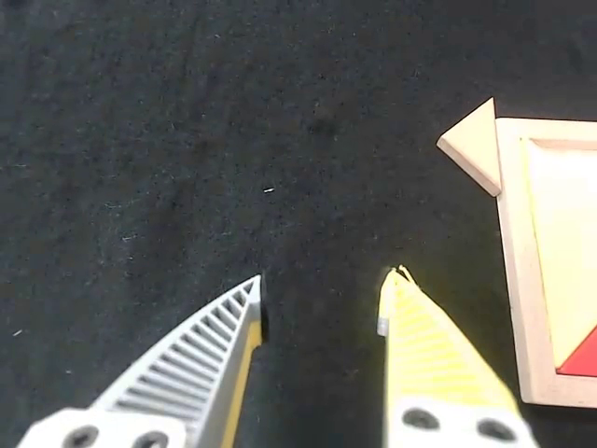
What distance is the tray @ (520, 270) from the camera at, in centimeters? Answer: 16.9 cm
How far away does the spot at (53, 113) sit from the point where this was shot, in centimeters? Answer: 20.5 cm
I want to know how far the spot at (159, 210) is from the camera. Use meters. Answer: 0.186 m
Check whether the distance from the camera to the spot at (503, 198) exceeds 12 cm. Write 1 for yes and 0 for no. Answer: 1
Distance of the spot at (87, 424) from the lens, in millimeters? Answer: 72 mm
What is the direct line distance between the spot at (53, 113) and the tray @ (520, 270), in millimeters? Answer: 220 mm
